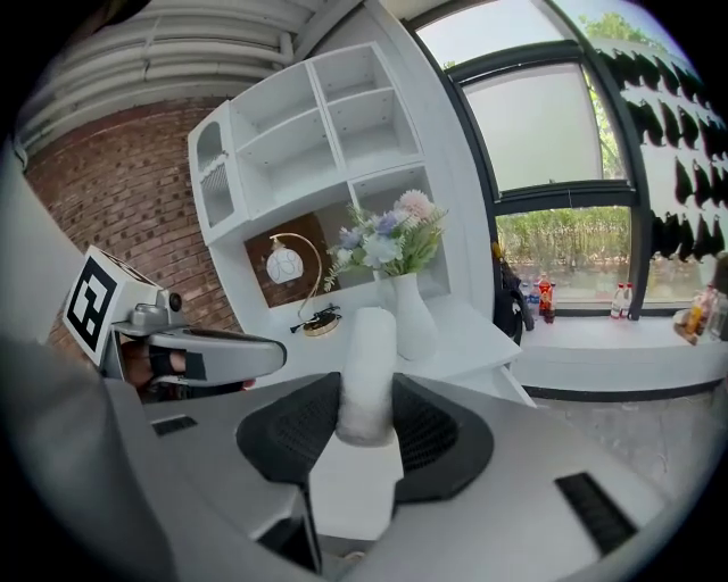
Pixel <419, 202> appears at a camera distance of 30.8 cm.
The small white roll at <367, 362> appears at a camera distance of 10.8 cm.
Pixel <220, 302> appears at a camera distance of 85.7 cm.
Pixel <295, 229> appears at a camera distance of 123.7 cm.
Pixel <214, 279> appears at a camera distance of 83.5 cm.
